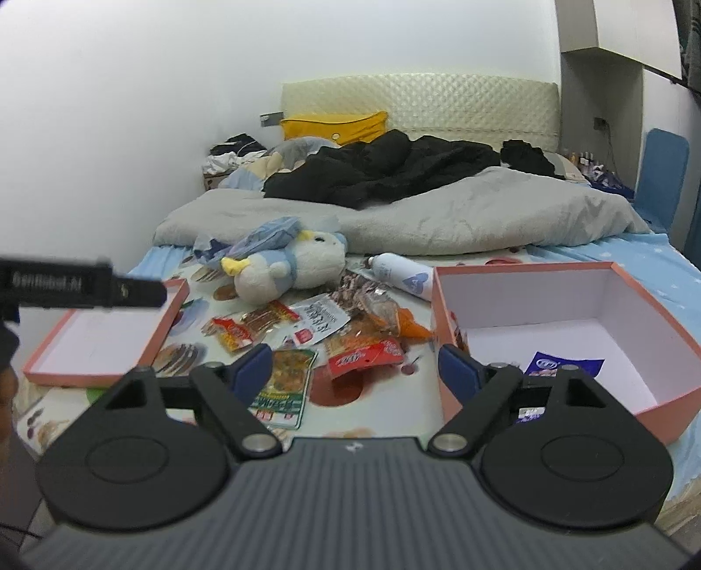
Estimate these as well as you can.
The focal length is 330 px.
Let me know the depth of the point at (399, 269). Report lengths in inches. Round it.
Approximately 24 inches.
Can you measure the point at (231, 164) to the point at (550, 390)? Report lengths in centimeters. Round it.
I'd say 202 centimeters.
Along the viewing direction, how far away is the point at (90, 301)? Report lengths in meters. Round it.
That's 0.11 meters.
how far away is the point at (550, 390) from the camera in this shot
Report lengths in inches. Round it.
3 inches.
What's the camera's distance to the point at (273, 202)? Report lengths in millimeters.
Somewhere near 908 millimeters.
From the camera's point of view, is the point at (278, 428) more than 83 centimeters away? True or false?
false
